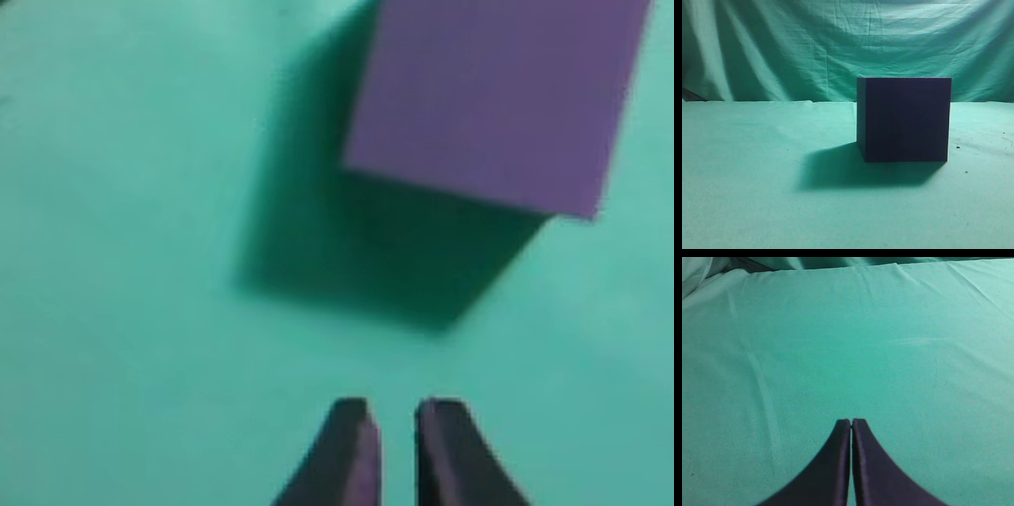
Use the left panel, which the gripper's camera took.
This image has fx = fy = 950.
Q1. Find the distance between the purple cube block seen at (504,61) and the camera.
A1. Around 19 centimeters.

Q2. Find the distance between the spot at (148,52) and the camera.
A2. Around 25 centimeters.

Q3. Find the distance between the spot at (142,472) and the camera.
A3. Around 26 centimeters.

Q4. Find the distance between the spot at (544,441) and the camera.
A4. Around 25 centimeters.

